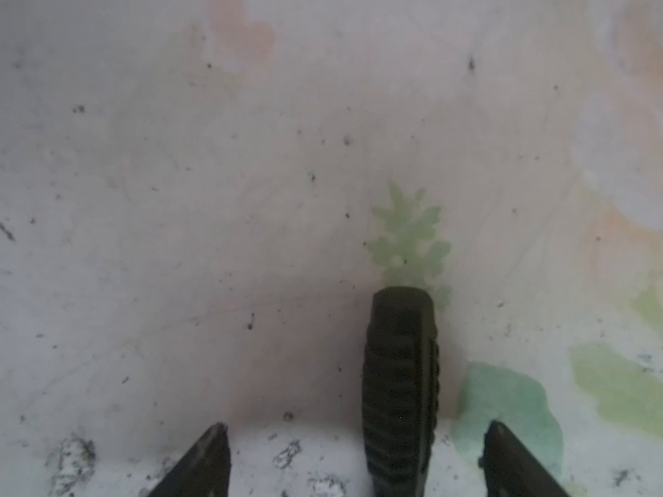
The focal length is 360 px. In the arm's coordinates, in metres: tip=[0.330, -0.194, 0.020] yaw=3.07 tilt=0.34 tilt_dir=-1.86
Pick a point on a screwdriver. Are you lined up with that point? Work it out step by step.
Screwdriver: pixel (400, 404)
Going straight down, the gripper lands at: (357, 452)
Gap right in the image ~ 0.009 m
Gap up in the image ~ 0.017 m
Image right, in the arm's axes = (cos(yaw), sin(yaw)) = (cos(3.07), sin(3.07)) = (-0.997, 0.072)
Image up, in the arm's axes = (-sin(yaw), cos(yaw)) = (-0.072, -0.997)
Move = gap right * image right + gap up * image up = 0.009 * (-0.997, 0.072) + 0.017 * (-0.072, -0.997) = (-0.010, -0.016) m
New position = tip + move = (0.330, -0.194) + (-0.010, -0.016) = (0.320, -0.210) m
Length of the move = sqrt((-0.010)**2 + (-0.016)**2) = 0.019 m
Lined up (within 0.02 m)? 0.019 < 0.02, so yes
